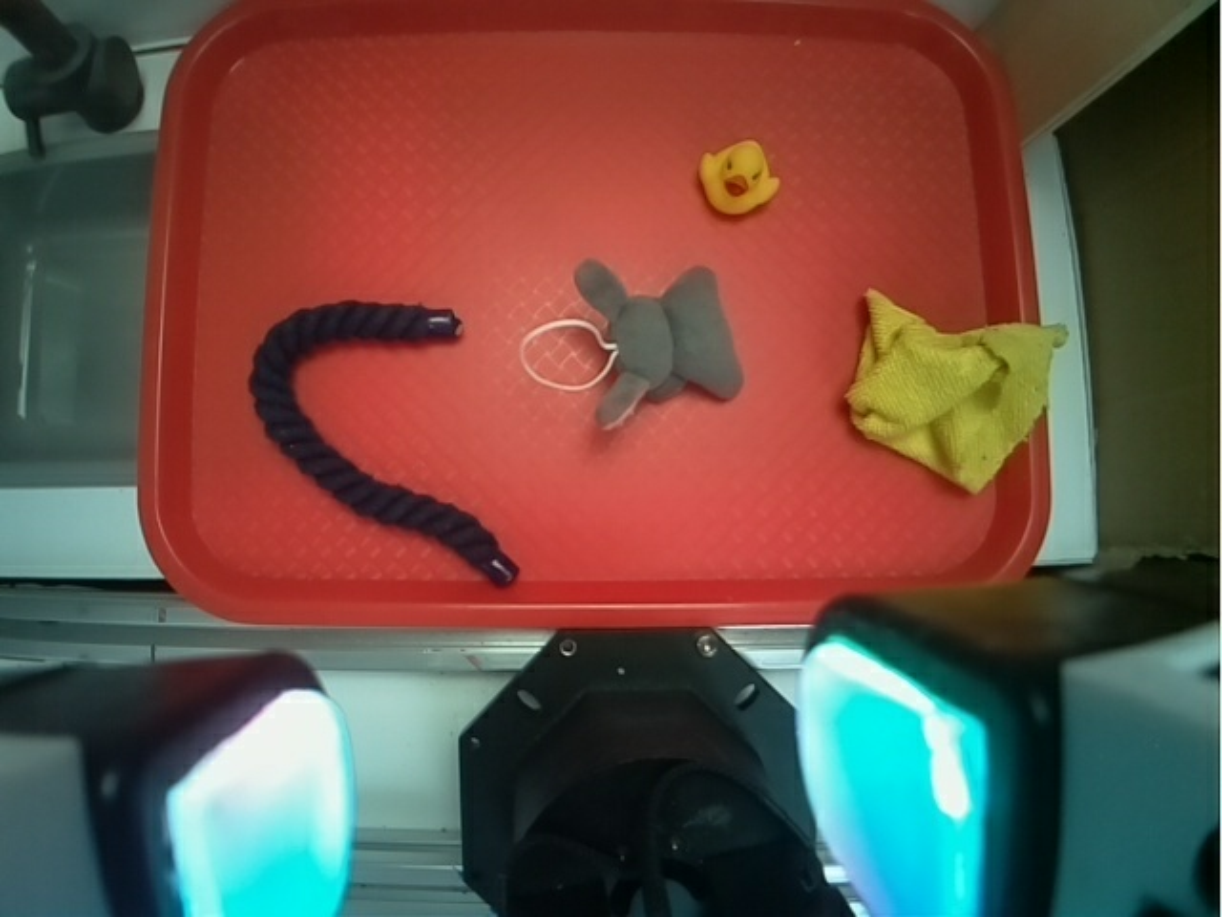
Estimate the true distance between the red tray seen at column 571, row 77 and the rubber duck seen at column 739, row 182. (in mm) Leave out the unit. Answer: 95
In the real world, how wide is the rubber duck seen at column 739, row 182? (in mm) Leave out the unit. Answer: 33
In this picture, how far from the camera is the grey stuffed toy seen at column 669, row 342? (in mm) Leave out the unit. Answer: 271
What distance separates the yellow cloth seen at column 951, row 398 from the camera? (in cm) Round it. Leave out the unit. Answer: 27
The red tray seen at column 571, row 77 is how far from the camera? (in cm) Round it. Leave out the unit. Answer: 29
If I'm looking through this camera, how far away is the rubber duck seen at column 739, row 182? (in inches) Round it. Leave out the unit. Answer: 11
